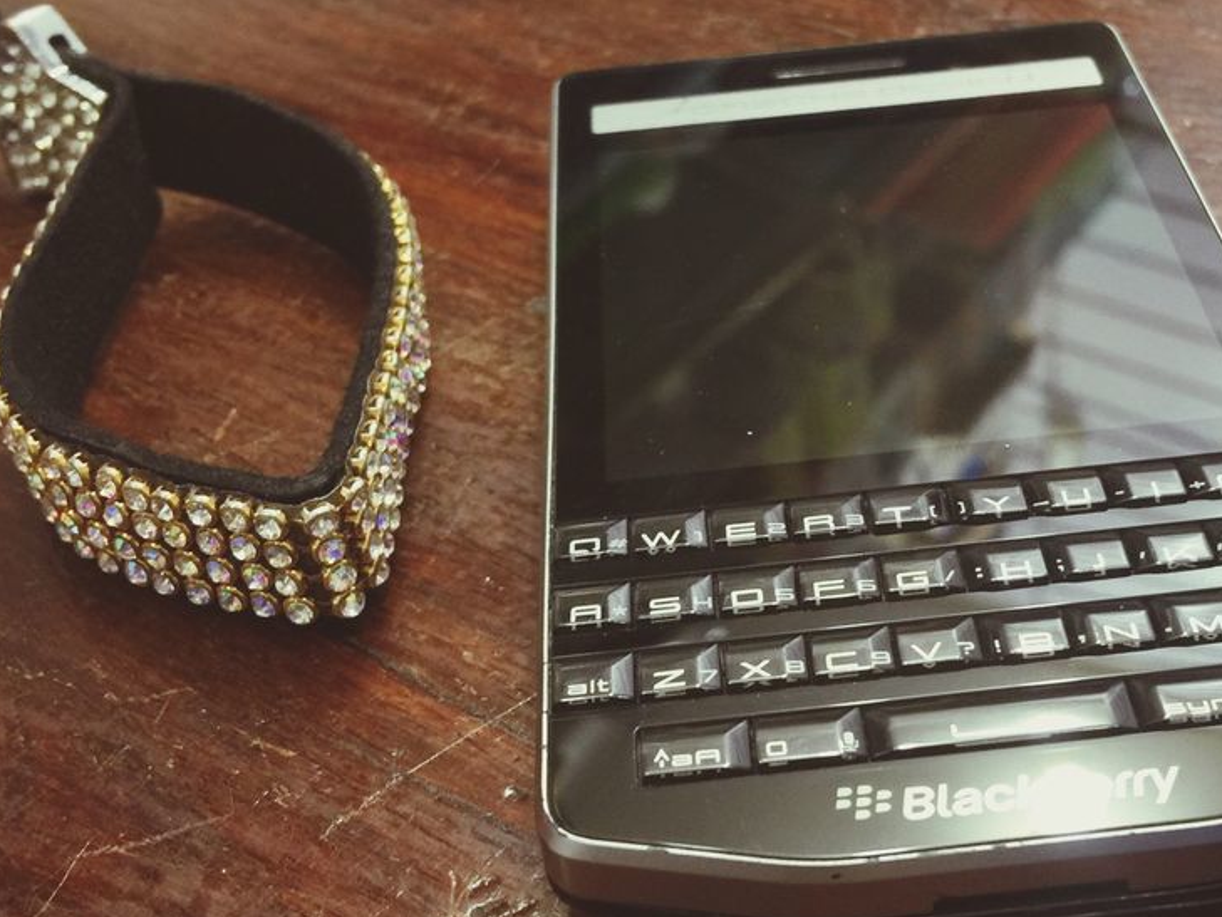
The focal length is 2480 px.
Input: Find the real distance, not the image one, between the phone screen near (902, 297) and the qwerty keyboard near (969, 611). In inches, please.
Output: 1.5 in
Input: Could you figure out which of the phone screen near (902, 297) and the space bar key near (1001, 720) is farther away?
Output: the phone screen
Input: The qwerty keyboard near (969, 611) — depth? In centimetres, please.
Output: 19.8 cm
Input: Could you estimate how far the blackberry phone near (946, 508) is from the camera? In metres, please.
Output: 0.206 m
